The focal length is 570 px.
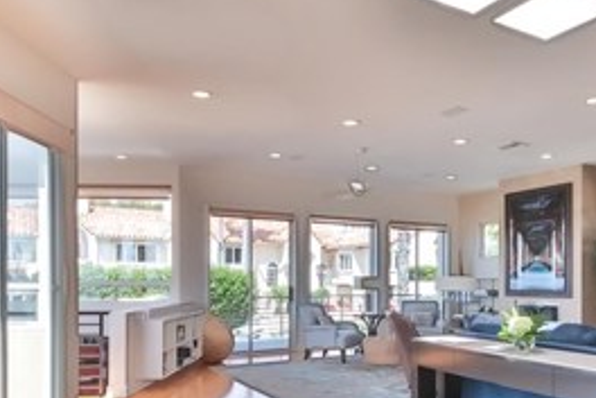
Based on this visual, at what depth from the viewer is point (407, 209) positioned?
10390 mm

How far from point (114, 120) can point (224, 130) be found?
1.10m

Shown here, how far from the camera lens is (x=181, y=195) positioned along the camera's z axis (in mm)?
8404

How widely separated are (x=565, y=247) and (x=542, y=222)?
1.87 ft

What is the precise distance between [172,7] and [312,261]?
6329 millimetres

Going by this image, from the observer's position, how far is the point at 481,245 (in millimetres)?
10339

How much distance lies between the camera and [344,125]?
6.15m

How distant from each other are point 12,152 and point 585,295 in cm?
724

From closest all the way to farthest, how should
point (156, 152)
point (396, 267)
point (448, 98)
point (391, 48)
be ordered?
point (391, 48), point (448, 98), point (156, 152), point (396, 267)

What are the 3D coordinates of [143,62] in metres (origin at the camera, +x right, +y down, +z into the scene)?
(-1.09, -0.95, 4.49)

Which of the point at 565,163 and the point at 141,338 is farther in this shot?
the point at 565,163

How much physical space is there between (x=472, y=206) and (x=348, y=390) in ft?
18.5

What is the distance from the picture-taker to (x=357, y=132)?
6.39 m

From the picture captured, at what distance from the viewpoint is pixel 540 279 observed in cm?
840

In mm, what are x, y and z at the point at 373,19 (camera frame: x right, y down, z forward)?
(488, -1056, 3640)

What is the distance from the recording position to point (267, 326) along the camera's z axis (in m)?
9.11

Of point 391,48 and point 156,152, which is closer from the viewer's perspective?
point 391,48

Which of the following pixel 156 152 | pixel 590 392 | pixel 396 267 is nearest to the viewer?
pixel 590 392

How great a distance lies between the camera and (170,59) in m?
4.43

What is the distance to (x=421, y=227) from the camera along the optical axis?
1050 centimetres

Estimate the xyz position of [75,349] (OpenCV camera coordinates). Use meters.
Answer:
(-1.76, 1.24, 4.63)

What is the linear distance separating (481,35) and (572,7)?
0.58 metres

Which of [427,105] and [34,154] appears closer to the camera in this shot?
[34,154]
